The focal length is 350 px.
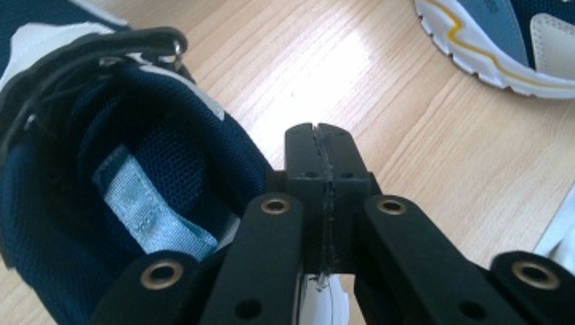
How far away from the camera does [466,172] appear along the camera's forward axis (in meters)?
0.192

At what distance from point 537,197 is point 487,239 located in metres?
0.040

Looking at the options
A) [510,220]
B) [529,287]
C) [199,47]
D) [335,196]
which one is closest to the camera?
[529,287]

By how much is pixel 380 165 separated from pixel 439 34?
0.310 feet

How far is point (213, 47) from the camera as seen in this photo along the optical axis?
0.211m

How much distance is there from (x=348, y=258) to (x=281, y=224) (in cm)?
2.5

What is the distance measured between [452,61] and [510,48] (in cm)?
3.4

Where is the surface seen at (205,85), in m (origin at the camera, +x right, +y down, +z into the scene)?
(-0.047, -0.045, 0.202)

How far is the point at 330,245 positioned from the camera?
0.087 meters

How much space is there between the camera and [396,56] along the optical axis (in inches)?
8.44

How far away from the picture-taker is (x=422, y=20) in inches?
8.71

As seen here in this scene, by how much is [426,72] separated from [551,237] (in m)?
0.149

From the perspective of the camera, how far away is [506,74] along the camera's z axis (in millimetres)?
196

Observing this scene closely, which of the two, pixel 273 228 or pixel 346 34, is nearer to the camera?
pixel 273 228

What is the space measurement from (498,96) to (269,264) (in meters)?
0.207

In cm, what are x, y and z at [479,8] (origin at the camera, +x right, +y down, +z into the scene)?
(10.5, -8.4, 18.7)

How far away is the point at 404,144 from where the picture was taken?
0.196m

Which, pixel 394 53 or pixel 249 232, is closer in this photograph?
pixel 249 232

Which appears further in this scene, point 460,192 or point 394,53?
point 394,53

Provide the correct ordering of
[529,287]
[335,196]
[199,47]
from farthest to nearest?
[199,47] → [335,196] → [529,287]

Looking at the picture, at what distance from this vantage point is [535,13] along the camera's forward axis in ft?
0.571

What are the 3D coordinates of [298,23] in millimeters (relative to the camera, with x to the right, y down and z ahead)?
(7, -88, 219)

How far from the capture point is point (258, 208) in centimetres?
7.7
